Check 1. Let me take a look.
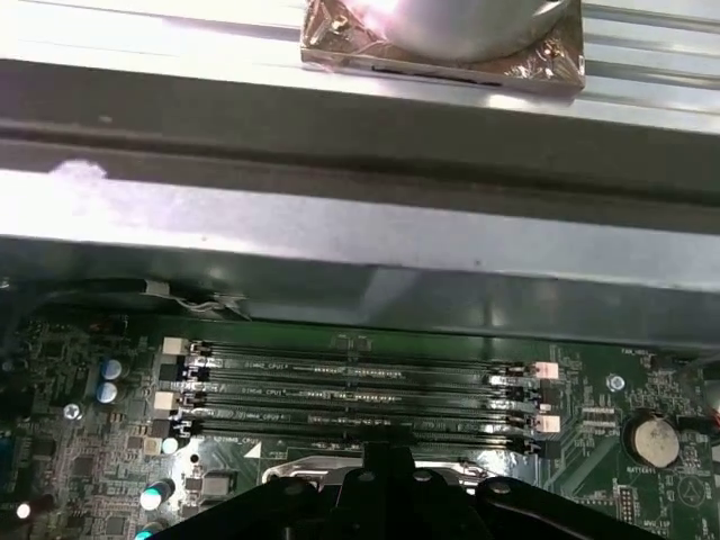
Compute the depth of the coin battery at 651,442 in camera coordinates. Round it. roughly 7 in
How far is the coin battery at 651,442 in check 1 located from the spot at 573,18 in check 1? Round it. roughly 9 in
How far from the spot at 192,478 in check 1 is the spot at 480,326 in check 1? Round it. roughly 5 in
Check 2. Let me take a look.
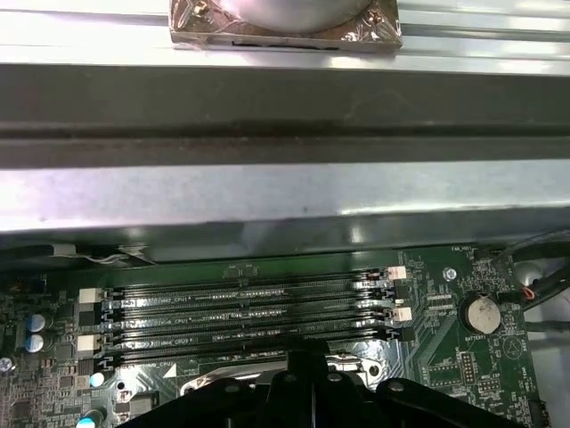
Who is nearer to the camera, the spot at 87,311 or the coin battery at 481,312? the spot at 87,311
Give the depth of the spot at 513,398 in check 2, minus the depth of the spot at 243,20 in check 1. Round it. -2 in
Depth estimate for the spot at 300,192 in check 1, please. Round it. roughly 2 in
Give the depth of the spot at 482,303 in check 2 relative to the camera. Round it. roughly 8 in
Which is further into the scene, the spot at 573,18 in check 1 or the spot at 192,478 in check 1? the spot at 573,18 in check 1
